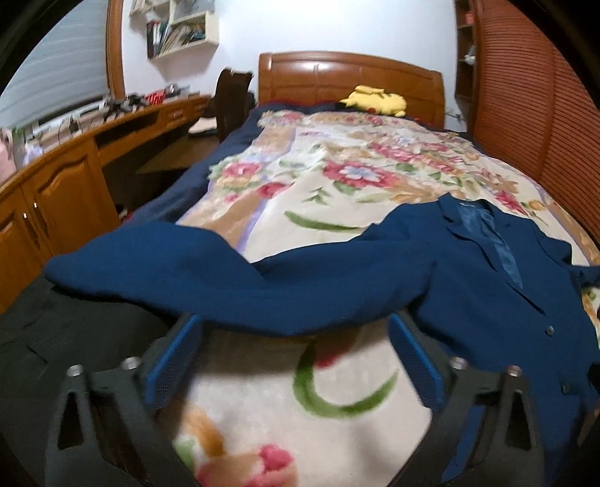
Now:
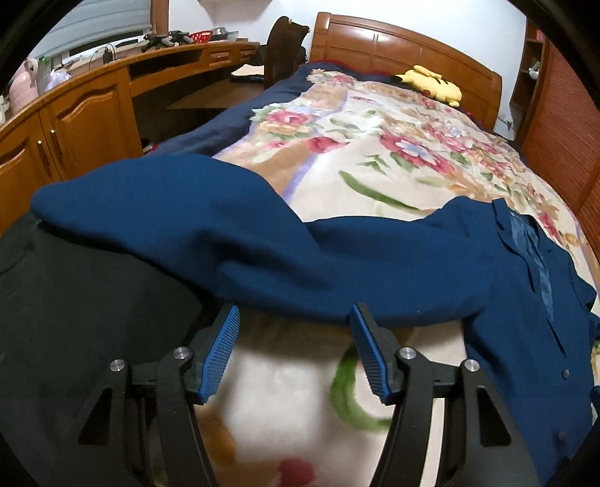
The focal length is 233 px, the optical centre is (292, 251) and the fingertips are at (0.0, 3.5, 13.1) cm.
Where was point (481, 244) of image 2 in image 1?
[417, 242]
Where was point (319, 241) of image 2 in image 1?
[264, 275]
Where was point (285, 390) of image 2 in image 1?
[255, 391]
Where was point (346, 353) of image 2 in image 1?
[301, 357]
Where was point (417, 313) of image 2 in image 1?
[343, 318]
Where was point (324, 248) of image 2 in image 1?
[270, 278]
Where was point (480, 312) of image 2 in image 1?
[422, 301]
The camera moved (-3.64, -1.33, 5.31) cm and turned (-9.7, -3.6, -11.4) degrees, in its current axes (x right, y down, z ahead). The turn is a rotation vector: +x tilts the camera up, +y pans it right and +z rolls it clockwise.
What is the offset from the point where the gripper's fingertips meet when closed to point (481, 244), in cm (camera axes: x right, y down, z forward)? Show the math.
Match in image 1: (417, 242)
Lens distortion: too large to triangulate
Estimated depth ≈ 20.7 cm
Right of the camera ≈ 22.4 cm
Down from the camera ≈ -0.9 cm
Offset = (right, down, depth) − fingertips = (22.4, -0.9, 20.7) − (0.0, 3.5, 13.1) = (22.4, -4.4, 7.6) cm
Between the fingers? no
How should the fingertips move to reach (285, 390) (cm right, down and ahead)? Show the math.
Match in image 1: (255, 391)
Lens distortion: large, but it mostly cancels out here
With the camera's turn undone = (255, 391) rotated by (9.7, 3.6, 11.4) degrees = (251, 333)
Parallax in y = 333 − 390 = -57 px
Pixels from centre = 333 − 251 = 82 px
Depth = (focal length × move down − pixels from centre × move ahead) ÷ parallax = (233 × (-1.33) − 82 × 5.31) ÷ (-57) = (-309.89 − 435.42) ÷ (-57) = -745.31 ÷ (-57) = 13.1 cm
Right of the camera ≈ -0.5 cm
Down from the camera ≈ 9.0 cm
Offset = (right, down, depth) − fingertips = (-0.5, 9.0, 13.1) − (0.0, 3.5, 13.1) = (-0.5, 5.5, 0.0) cm
Between the fingers? no
